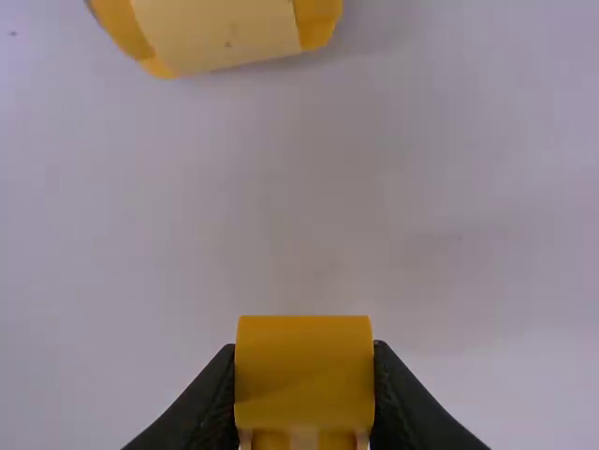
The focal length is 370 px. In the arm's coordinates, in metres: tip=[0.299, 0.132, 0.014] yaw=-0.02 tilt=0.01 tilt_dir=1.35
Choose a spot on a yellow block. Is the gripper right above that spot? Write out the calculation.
Yellow block: pixel (304, 376)
Going straight down, the gripper lands at: (303, 364)
Offset right in the image ≈ 0.001 m
Offset up in the image ≈ 0.007 m, ignoring height (the point only appears below the landing spot because of the viewpoint)
Image right, in the arm's axes = (cos(yaw), sin(yaw)) = (cos(-0.02), sin(-0.02)) = (1.000, -0.020)
Image up, in the arm's axes = (-sin(yaw), cos(yaw)) = (0.020, 1.000)
Move = offset right * image right + offset up * image up = 0.001 * (1.000, -0.020) + 0.007 * (0.020, 1.000) = (0.001, 0.007) m
Target = tip + move = (0.299, 0.132) + (0.001, 0.007) = (0.300, 0.139) m
Length of the move = sqrt(0.001^2 + 0.007^2) = 0.007 m
Lined up (within 0.02 m)? 0.007 < 0.02, so yes
